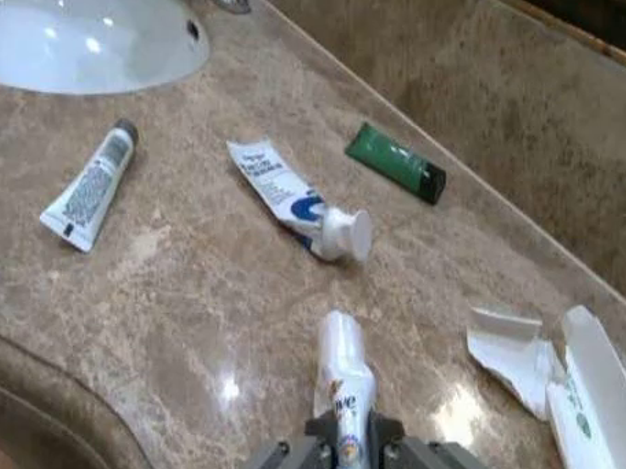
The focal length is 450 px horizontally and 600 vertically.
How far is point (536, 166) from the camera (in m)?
0.416
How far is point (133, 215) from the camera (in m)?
0.346
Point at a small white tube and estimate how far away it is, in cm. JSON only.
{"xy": [76, 214], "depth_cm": 31.9}
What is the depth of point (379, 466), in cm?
18.9
